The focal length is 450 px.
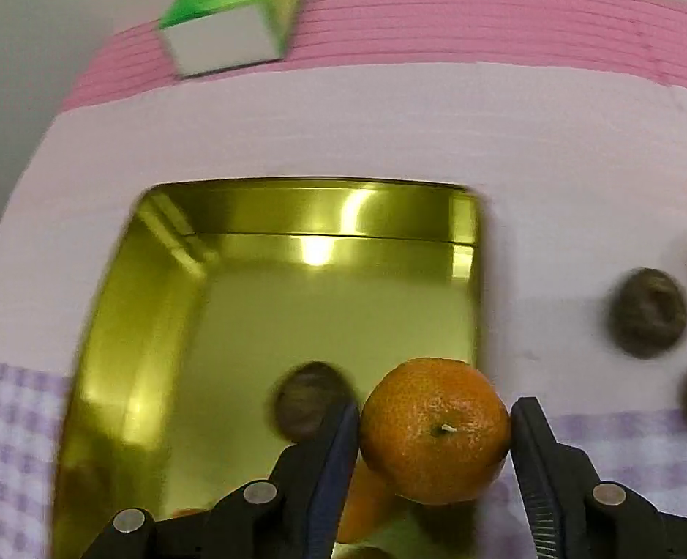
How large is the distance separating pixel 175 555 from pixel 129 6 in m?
0.546

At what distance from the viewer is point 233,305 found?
233 millimetres

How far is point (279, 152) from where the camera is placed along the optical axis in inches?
10.96

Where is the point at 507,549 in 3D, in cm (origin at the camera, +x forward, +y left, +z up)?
(15.5, -6.4, -11.4)

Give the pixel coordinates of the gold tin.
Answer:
(314, 212)

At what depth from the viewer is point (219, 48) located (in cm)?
31.8

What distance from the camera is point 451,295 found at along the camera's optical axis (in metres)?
0.212

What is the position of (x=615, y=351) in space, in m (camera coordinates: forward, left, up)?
(0.183, -0.127, -0.034)

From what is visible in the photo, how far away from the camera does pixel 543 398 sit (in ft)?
0.593

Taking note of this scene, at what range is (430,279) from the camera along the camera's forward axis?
21.8 cm

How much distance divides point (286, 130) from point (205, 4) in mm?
135

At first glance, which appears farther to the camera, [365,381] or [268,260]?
[268,260]

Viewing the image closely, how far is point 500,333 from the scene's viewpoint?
199 mm

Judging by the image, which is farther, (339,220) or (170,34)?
(170,34)

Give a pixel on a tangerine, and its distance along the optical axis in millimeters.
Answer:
(434,428), 98 millimeters

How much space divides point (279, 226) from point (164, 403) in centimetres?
11.0

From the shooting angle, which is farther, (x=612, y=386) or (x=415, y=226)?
(x=415, y=226)

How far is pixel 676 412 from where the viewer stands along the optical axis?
0.162 metres

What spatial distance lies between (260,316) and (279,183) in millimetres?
67
